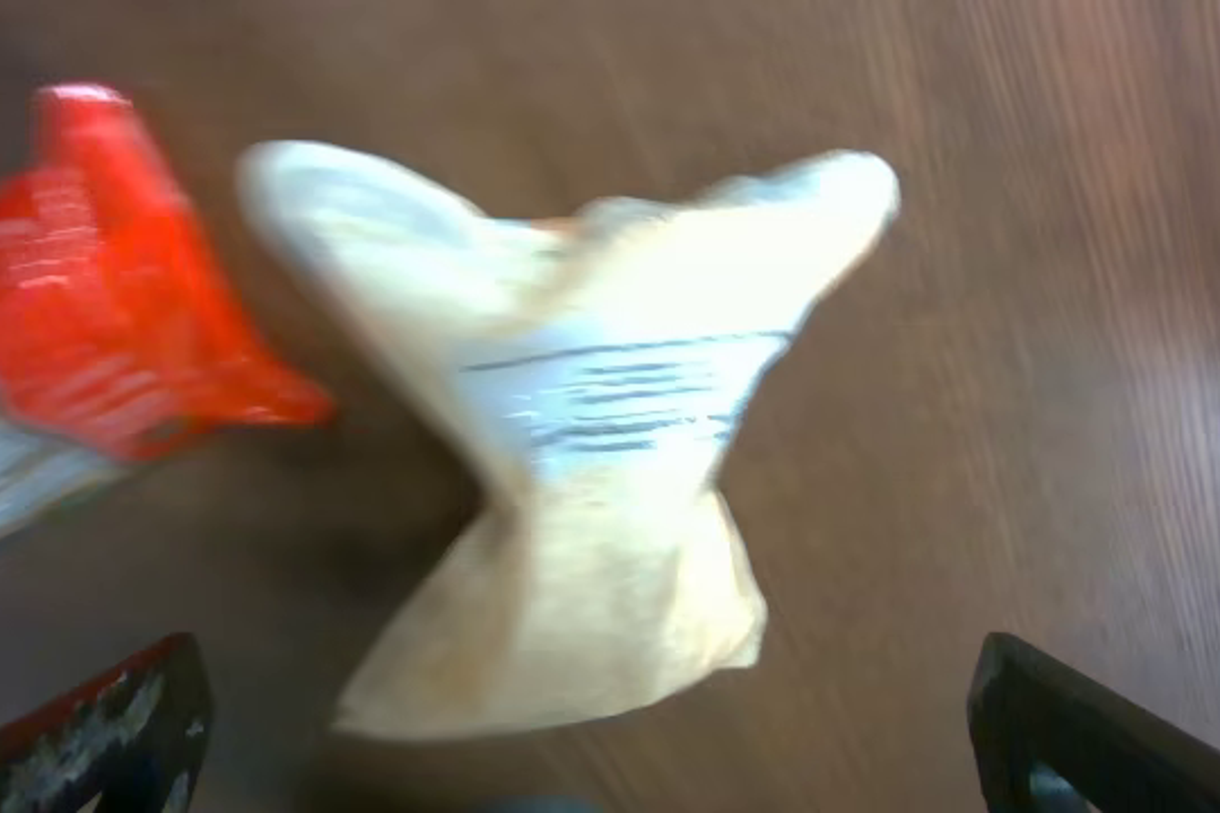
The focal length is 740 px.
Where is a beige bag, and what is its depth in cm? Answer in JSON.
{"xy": [581, 339], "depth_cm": 14.2}
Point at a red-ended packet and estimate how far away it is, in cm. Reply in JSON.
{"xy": [73, 351], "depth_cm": 18.4}
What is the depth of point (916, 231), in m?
0.19
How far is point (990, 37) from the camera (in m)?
0.17
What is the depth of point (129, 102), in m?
0.19
